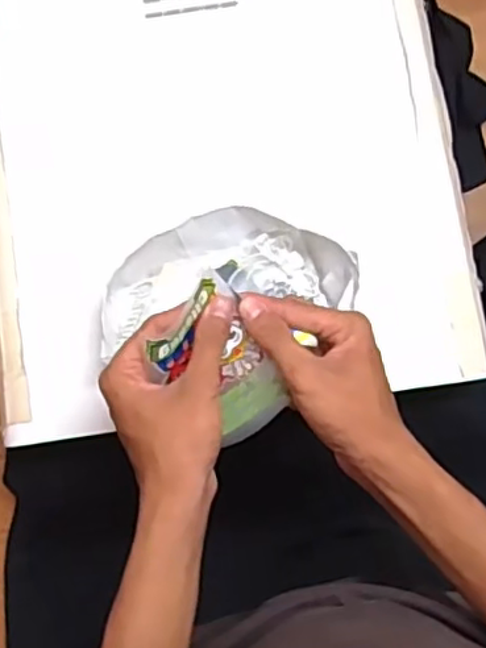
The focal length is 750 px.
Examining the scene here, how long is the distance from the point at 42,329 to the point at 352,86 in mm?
338

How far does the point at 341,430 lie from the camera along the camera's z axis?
1.461ft

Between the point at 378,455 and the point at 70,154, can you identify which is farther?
the point at 70,154

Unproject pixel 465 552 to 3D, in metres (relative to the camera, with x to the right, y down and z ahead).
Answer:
(0.130, 0.133, 0.426)

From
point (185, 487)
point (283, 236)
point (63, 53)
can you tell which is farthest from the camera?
point (63, 53)

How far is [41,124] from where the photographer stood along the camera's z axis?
661 millimetres

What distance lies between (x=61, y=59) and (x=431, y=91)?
322mm

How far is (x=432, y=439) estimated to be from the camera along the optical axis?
2.241 ft

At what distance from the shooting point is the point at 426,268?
62.0cm

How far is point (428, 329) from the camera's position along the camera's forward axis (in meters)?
0.608

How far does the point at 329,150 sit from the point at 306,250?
0.100 m

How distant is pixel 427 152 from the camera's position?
0.646 m

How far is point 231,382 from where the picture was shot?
496 mm

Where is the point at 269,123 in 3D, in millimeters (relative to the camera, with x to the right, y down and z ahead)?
(23, -173, 669)

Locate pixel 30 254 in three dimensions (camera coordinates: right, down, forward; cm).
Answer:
(-17.9, -5.7, 63.5)

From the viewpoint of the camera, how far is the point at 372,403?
447 millimetres

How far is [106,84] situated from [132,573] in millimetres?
435

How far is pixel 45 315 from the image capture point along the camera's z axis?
620 mm

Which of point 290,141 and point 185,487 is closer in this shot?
point 185,487

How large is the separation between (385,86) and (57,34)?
29.0 cm

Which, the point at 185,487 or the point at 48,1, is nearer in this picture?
the point at 185,487

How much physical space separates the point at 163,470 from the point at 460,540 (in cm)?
17.9

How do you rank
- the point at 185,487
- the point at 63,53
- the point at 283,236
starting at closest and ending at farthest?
the point at 185,487 < the point at 283,236 < the point at 63,53
